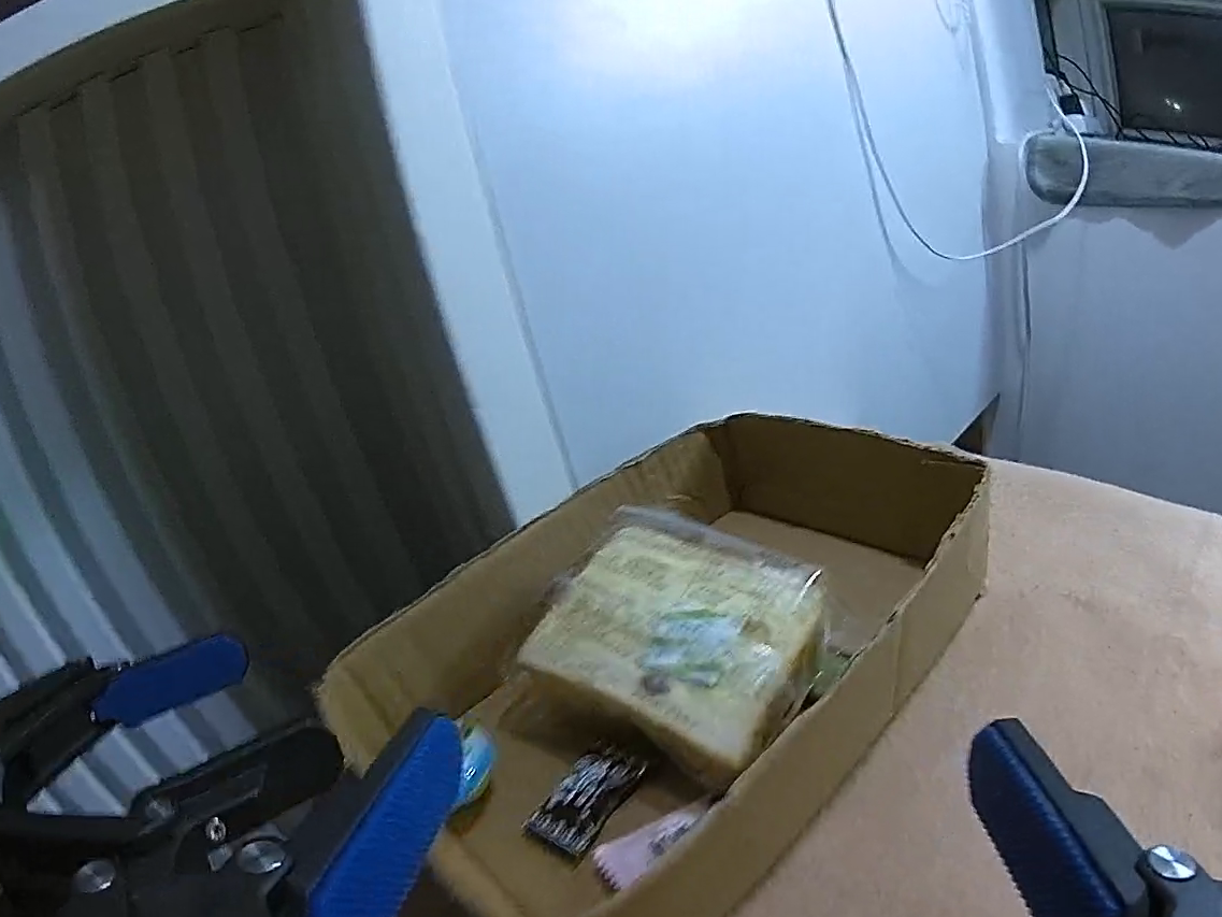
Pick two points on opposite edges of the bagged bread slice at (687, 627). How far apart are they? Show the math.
Physical size: about 8.1 cm
Edge pixels: (633, 725), (737, 539)
Size in pixels = sqrt((737 - 633)^2 + (725 - 539)^2) = 213 px
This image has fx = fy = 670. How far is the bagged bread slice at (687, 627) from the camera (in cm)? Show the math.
Depth = focal length * physical size / size in pixels = 670 * 8.1 / 213 = 25.5 cm
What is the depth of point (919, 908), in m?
0.177
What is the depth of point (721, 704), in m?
0.220
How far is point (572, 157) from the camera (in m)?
0.273
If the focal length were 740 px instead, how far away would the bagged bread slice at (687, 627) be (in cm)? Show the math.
Depth = focal length * physical size / size in pixels = 740 * 8.1 / 213 = 28.1 cm
